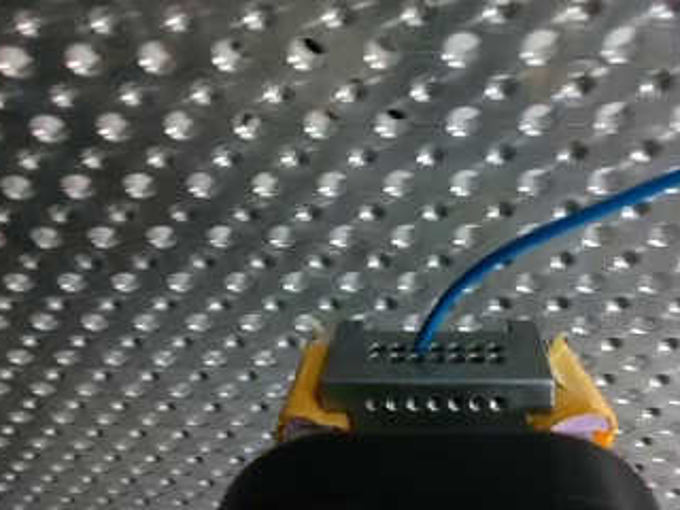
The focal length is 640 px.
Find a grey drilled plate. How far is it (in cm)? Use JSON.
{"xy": [217, 207], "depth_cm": 19.9}
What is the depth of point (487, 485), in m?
0.074
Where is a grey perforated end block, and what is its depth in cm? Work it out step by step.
Pixel: (477, 383)
Edges: (324, 375), (549, 375)
Apparent size = 549 - 324 = 225 px
Physical size ≈ 3.9 cm
Depth = focal length · physical size / apparent size = 640 · 3.9 / 225 = 11.1 cm
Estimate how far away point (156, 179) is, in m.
0.194
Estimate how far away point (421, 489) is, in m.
0.073
